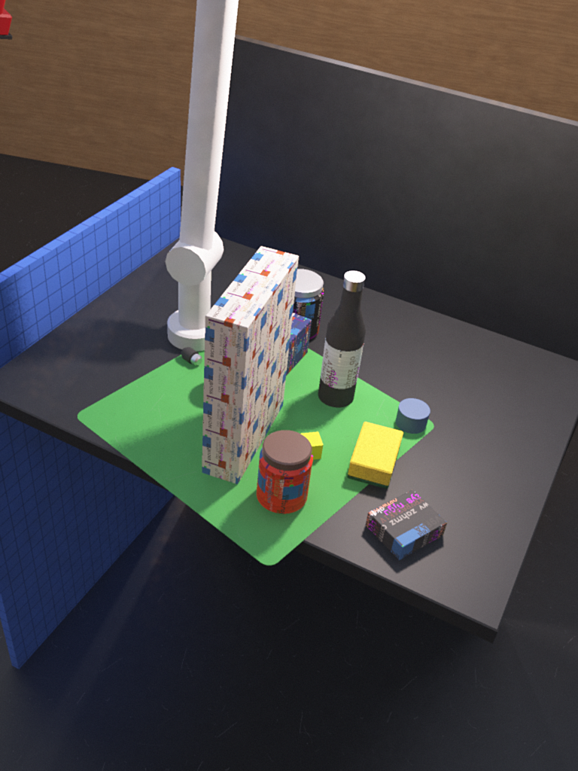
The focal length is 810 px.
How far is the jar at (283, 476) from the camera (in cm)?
113.2
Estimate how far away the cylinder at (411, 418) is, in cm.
133.4
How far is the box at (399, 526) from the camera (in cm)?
115.5
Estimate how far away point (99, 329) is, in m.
1.43
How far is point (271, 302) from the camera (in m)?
1.06
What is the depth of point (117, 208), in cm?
152.7
